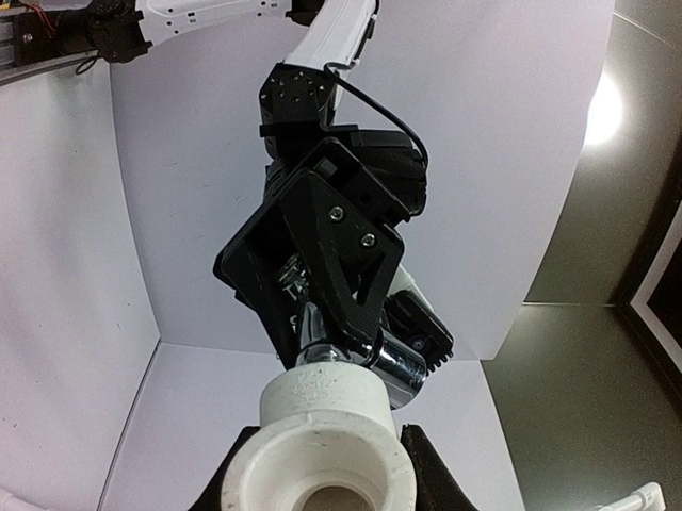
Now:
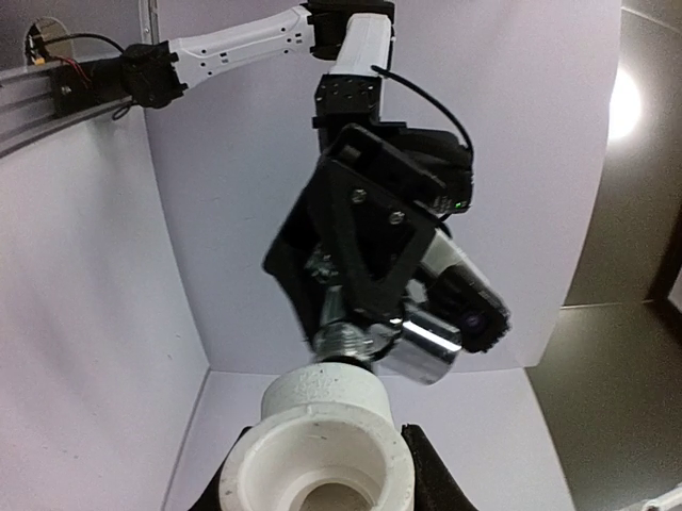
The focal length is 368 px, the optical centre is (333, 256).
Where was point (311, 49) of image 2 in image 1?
[287, 14]
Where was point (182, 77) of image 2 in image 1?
[147, 35]
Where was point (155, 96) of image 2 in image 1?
[118, 53]
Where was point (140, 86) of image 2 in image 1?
[103, 43]
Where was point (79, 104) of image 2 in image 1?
[40, 55]
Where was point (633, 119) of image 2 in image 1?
[612, 125]
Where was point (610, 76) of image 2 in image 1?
[592, 80]
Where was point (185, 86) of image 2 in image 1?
[150, 44]
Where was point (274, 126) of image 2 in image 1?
[242, 92]
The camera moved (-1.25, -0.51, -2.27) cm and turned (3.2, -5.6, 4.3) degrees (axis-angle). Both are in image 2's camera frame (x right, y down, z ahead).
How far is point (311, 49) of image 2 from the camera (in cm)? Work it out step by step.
Same point in image 1: (287, 14)
Lens distortion: too large to triangulate
Depth ≈ 44.9 cm
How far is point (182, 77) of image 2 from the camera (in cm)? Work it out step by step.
Same point in image 1: (147, 35)
Lens distortion: too large to triangulate
Depth ≈ 41.5 cm
